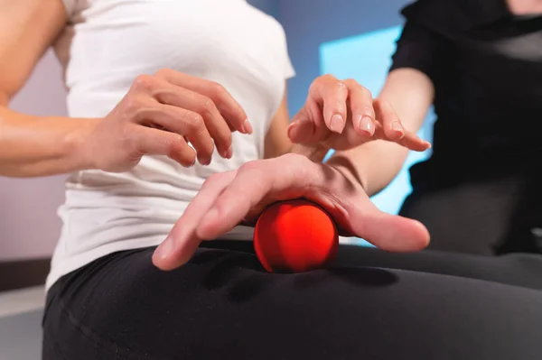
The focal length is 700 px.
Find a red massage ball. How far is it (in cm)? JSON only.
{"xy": [294, 237], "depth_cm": 51.1}
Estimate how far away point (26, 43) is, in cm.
68.4
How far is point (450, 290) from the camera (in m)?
0.47
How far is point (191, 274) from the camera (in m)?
0.53
